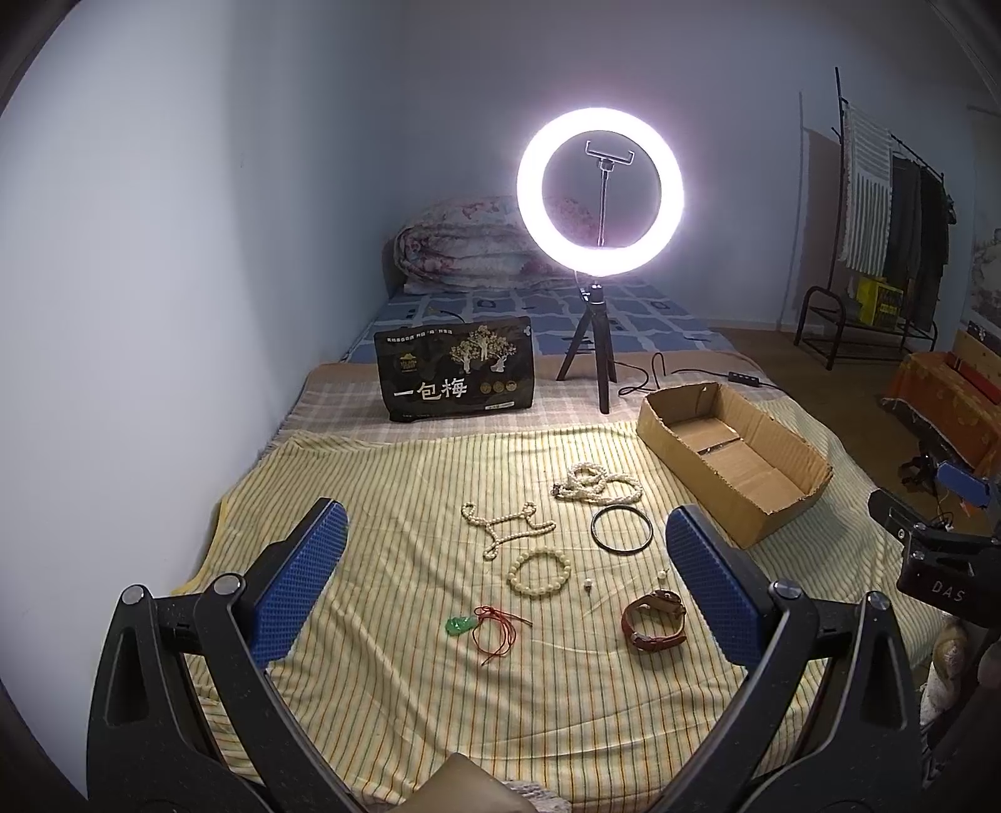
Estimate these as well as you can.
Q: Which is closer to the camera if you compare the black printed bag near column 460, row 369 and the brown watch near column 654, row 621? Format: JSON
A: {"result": "brown watch"}
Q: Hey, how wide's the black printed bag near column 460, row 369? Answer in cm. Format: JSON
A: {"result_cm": 14.6}
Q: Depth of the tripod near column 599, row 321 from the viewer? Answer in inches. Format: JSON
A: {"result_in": 23.7}
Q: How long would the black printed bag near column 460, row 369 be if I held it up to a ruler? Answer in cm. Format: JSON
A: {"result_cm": 23.8}
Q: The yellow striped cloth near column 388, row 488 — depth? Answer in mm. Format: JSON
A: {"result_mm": 456}
